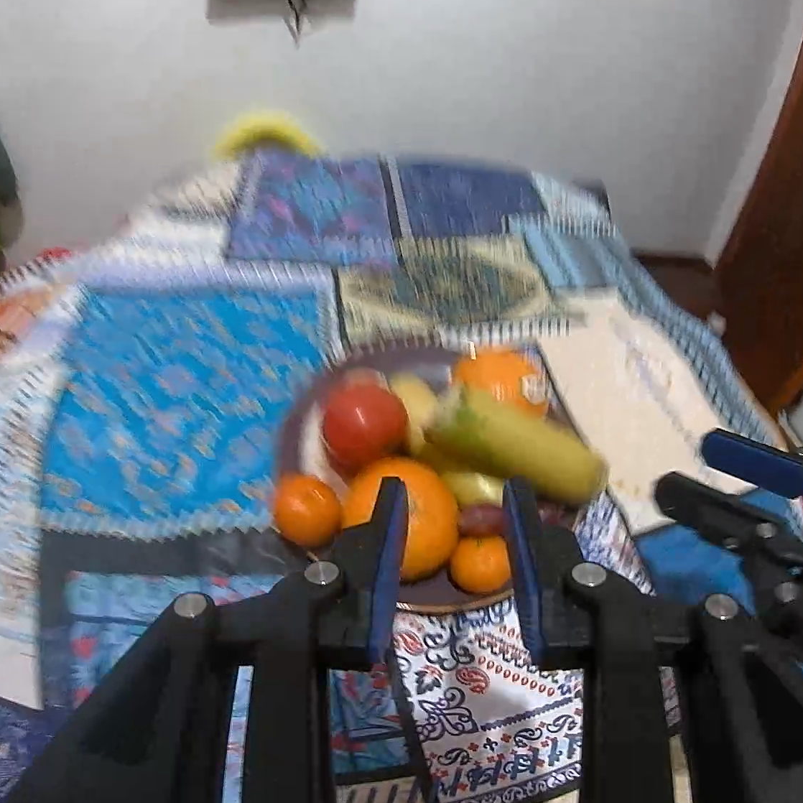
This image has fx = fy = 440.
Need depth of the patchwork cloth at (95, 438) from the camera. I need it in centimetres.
It's about 21.9 cm away.
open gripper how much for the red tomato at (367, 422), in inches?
Best guess: 1.8 in.
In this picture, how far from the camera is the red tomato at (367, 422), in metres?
The camera is 0.223 m from the red tomato at (367, 422).
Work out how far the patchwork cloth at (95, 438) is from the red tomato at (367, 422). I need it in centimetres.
It comes to 19.7 cm.
